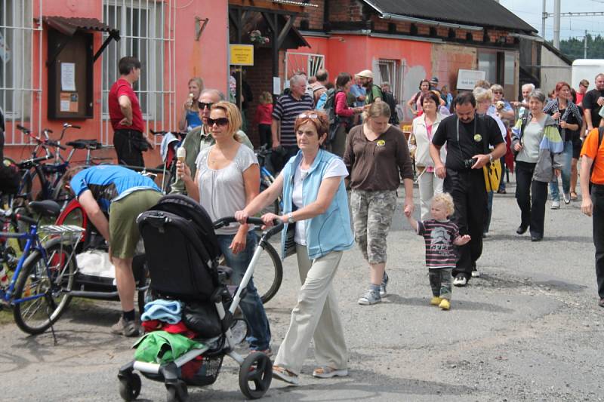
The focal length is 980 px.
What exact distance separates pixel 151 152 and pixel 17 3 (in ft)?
10.4

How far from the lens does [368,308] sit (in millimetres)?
8953

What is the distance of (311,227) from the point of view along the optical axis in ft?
21.9

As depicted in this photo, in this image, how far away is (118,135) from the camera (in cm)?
1236

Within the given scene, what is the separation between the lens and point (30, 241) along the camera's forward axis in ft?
24.9

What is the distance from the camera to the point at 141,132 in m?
12.5

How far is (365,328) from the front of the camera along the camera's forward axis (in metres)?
8.23

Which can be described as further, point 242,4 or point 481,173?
point 242,4

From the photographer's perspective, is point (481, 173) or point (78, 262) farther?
point (481, 173)

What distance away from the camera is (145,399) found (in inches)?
243

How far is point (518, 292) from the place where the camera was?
9.90 metres

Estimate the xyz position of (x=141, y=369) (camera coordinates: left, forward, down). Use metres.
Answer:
(0.94, 5.76, 0.99)

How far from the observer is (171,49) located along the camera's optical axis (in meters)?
15.8

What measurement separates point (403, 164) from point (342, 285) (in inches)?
61.5

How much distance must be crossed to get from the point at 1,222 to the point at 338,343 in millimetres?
3324

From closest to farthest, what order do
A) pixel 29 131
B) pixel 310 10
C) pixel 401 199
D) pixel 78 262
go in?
pixel 78 262
pixel 29 131
pixel 401 199
pixel 310 10

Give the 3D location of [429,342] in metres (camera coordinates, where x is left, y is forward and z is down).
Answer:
(-1.02, 7.83, 1.14)

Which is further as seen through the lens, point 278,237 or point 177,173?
point 278,237

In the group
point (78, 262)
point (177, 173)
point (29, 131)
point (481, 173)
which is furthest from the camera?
point (29, 131)

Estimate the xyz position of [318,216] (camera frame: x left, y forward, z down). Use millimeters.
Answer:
(-111, 6664, 108)

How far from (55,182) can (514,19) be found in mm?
25058

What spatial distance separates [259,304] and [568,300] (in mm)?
4024

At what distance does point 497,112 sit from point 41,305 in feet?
32.3
